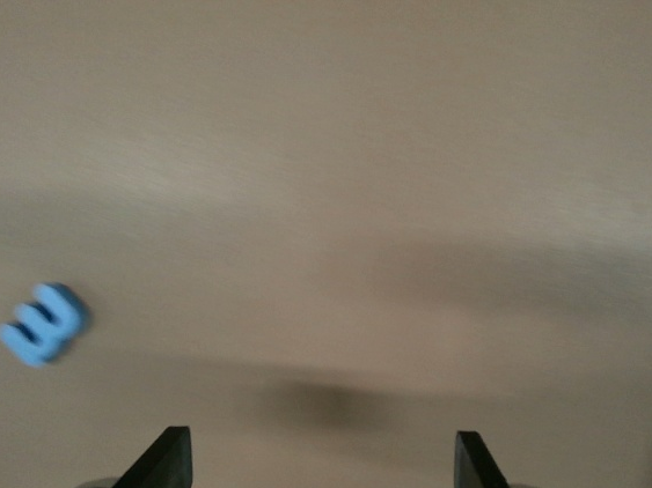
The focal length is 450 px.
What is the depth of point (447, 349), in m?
0.21
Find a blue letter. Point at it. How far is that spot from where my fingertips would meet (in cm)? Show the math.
Where the fingertips would meet: at (324, 451), depth: about 16.4 cm
Blue letter: at (43, 325), depth: about 20.6 cm
Forward = object depth - fingertip depth = 20.6 - 16.4 = 4.2 cm
Right of the fingertips: about -13.3 cm
Down from the fingertips: about -4.2 cm
Straight-line distance = sqrt(forward^2 + right^2 + down^2) = sqrt(4.2^2 + (-13.3)^2 + (-4.2)^2) = 14.6 cm
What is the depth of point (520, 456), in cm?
21.1
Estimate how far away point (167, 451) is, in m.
0.13
